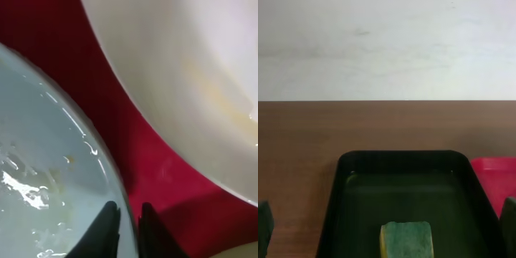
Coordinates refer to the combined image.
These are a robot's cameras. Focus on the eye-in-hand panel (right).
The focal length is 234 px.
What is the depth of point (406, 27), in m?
0.55
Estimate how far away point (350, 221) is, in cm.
29.2
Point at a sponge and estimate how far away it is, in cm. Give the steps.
Position in the image: (405, 239)
Endpoints: (380, 239), (431, 239)
Size in the image = 431 - 380 = 51 px
Real size ≈ 5.4 cm
Depth = focal length × real size / size in the image = 234 × 5.4 / 51 = 24.8 cm
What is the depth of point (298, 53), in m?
0.57
